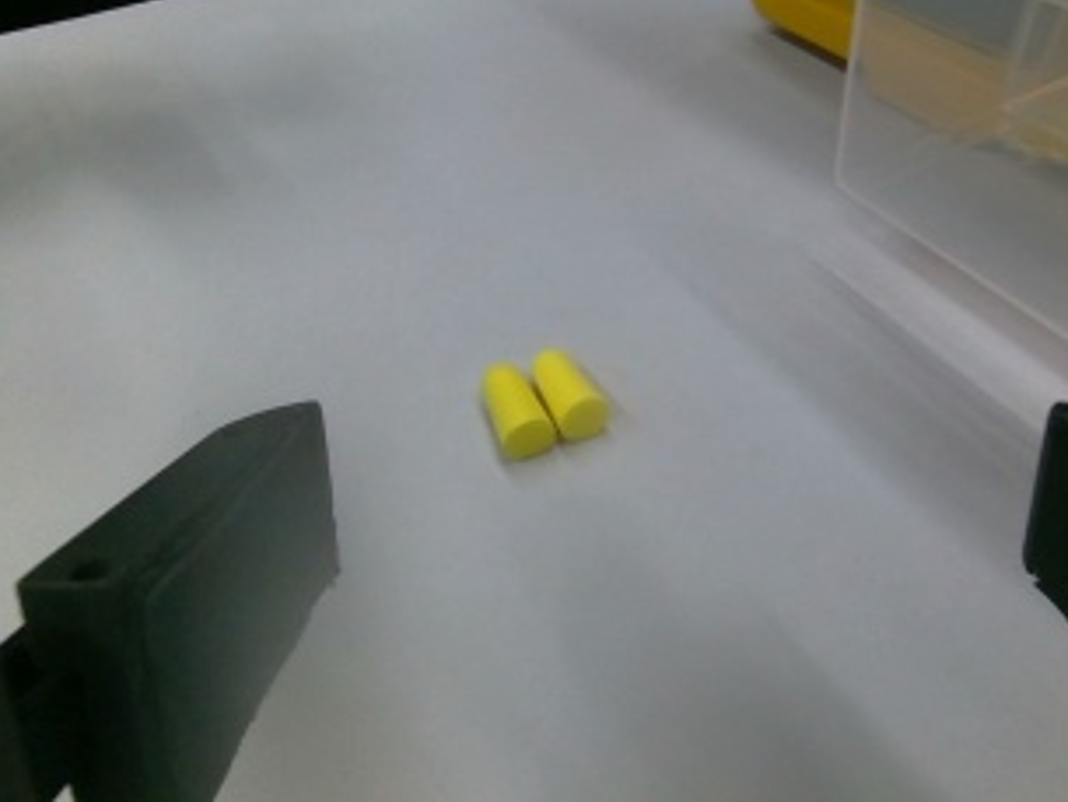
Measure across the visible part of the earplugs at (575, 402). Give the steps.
Real size ≈ 2.3 cm
Opposite edges: (552, 351), (592, 437)
Apparent size = √((592 − 552)² + (437 − 351)²) = 95 px
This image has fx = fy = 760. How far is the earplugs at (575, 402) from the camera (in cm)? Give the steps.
Distance from the camera = focal length × real size ÷ apparent size = 760 × 2.3 ÷ 95 = 18.4 cm
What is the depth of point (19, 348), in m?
0.213
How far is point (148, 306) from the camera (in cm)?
22.2
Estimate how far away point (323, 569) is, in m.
0.090
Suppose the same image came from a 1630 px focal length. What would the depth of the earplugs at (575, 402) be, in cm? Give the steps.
Distance from the camera = focal length × real size ÷ apparent size = 1630 × 2.3 ÷ 95 = 39.5 cm
